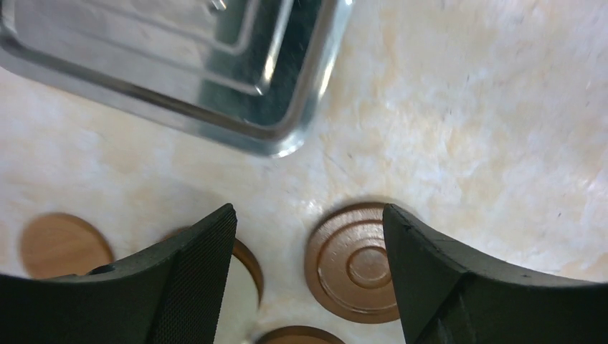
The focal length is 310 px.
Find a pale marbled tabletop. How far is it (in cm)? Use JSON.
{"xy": [466, 108], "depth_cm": 22.3}
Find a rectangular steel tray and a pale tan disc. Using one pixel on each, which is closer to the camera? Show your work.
Rectangular steel tray: pixel (286, 144), depth ≈ 23.7 cm
Pale tan disc: pixel (60, 244), depth ≈ 28.6 cm
Comparison: 23.7 < 28.6
Closer to the camera: rectangular steel tray
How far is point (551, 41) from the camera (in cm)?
20.5
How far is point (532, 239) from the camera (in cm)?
24.6
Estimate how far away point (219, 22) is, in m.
0.221
